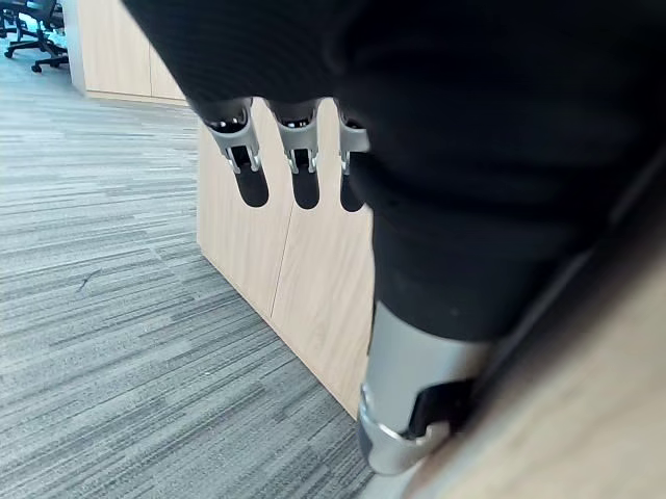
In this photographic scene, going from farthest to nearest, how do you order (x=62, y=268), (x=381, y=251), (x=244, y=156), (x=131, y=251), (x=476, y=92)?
(x=131, y=251) > (x=62, y=268) > (x=244, y=156) > (x=381, y=251) > (x=476, y=92)

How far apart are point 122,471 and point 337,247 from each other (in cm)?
55.2

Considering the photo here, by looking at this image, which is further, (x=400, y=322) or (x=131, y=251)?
(x=131, y=251)

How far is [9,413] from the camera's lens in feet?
1.858

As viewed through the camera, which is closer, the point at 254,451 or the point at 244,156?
the point at 244,156

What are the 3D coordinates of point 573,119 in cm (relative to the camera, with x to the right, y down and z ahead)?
(3.0, -1.8, 4.1)

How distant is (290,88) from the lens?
6.7cm

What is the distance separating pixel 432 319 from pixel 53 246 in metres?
1.250

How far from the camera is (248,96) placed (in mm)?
76

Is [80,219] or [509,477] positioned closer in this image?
[509,477]

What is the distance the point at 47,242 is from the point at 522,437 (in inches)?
50.88

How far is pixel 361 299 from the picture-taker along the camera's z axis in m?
0.619

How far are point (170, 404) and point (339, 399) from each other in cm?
37.2

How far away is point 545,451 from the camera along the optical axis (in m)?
0.063

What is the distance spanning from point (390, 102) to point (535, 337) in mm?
51

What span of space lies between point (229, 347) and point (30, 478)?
40.8 centimetres

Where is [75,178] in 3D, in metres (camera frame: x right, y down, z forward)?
(-1.099, -0.332, 1.287)

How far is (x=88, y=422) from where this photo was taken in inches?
23.46

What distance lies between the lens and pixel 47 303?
2.571ft

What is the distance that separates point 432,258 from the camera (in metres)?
0.059

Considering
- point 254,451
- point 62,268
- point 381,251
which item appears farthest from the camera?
point 62,268

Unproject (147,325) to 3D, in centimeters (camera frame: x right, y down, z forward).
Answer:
(-50.3, 17.2, 80.7)

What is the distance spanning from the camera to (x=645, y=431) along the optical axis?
52mm
